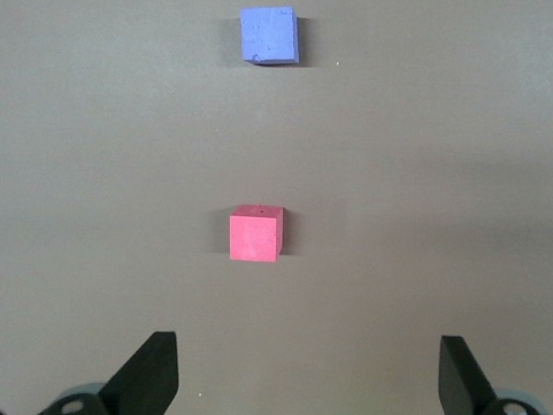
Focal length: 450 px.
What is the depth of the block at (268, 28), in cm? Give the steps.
Physical span ≈ 6.3 cm
Endpoints: (268, 7), (270, 63)
Span in pixels = √((270 - 268)² + (63 - 7)²) = 56 px
Distance from the camera = focal length × physical span / span in pixels = 450 × 6.3 / 56 = 50.6 cm
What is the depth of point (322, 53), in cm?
57.7
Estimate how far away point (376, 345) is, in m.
0.658
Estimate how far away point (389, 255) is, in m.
0.630
